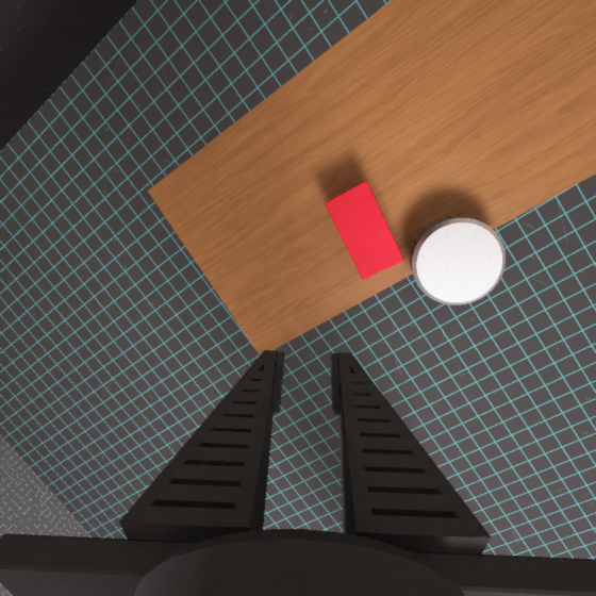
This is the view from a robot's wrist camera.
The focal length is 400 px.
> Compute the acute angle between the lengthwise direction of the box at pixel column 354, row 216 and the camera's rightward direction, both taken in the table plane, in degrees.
~62°
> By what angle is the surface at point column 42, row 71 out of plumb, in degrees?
~0°
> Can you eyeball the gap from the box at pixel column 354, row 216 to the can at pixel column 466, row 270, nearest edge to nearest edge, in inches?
~0.3in
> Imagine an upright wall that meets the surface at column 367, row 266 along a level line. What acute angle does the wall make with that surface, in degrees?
~90°
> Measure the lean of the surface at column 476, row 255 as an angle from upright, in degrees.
~90°
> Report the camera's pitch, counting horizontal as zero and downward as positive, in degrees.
~70°
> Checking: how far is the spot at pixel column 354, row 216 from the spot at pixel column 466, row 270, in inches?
~4.6in
